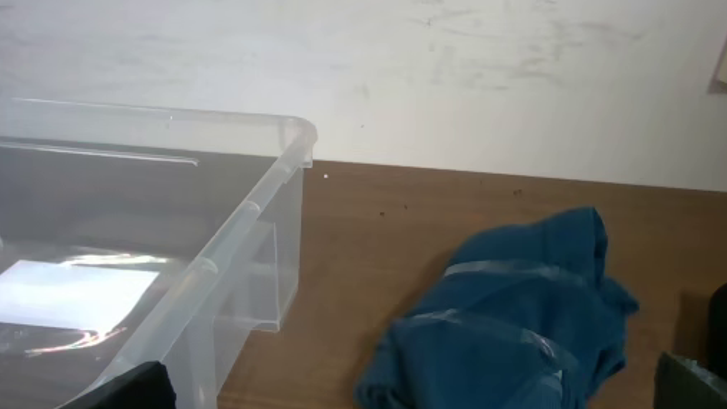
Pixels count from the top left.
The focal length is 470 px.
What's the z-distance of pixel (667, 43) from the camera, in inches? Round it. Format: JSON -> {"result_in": 20}
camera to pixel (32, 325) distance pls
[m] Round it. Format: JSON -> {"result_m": 0.35}
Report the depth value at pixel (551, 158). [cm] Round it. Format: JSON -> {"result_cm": 59}
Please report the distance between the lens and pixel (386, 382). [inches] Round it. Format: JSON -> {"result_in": 10}
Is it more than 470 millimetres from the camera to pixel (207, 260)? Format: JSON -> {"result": false}
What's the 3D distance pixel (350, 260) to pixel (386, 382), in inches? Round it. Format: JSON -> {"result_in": 7}
